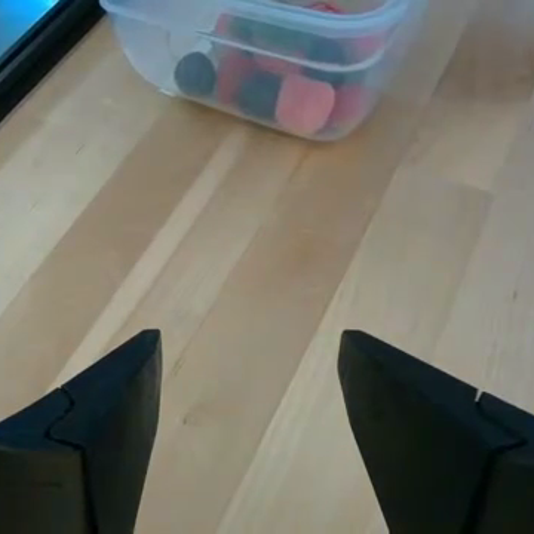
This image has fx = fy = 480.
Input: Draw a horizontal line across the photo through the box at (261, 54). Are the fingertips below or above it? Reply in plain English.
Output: In the photo, the fingertips are below the box at (261, 54).
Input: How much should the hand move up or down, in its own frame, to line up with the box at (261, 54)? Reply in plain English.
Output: For the arm to point straight at the box at (261, 54), its up/down shift in the gripper's own frame is 7.5 cm up.
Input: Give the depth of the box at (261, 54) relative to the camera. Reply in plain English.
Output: The depth at the box at (261, 54) is 22.4 cm.
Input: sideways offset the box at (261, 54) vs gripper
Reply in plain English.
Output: The TCP must translate sideways to align with the box at (261, 54), by 1.9 cm to the right.
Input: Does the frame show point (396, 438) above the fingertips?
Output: No.
